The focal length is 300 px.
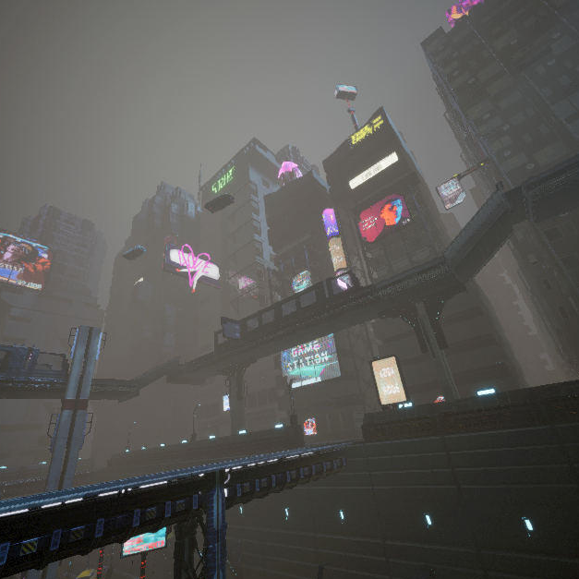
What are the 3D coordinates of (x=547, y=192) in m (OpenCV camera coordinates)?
(18.12, -6.84, 20.77)

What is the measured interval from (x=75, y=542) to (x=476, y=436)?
21.1 meters

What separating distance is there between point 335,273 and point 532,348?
6574 cm

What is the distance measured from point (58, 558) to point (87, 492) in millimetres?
2249

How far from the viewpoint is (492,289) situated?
75.1m

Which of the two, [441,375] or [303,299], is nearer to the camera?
[441,375]

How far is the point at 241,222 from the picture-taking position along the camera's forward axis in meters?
71.3

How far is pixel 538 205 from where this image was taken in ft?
72.0

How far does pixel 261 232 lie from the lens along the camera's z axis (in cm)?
6923

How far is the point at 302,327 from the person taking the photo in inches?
1249

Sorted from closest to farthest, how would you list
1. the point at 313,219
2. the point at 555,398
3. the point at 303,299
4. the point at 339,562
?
the point at 555,398
the point at 339,562
the point at 303,299
the point at 313,219

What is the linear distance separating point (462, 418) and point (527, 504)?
16.5ft

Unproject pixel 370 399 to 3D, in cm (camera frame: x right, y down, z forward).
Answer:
(1102, 1487, 4020)

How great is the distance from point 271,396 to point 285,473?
33009mm

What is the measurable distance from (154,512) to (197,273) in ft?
185

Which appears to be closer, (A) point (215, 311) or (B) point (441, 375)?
(B) point (441, 375)

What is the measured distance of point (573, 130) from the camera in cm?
2822

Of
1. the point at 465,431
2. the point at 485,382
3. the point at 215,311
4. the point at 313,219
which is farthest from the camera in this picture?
the point at 215,311

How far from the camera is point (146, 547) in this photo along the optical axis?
1829cm

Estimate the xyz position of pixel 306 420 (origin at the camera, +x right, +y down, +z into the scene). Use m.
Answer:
(2.22, 17.46, 39.54)

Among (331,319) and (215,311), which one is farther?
(215,311)

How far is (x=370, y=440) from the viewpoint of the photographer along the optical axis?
23.6 metres

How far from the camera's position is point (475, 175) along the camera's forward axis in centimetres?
6031
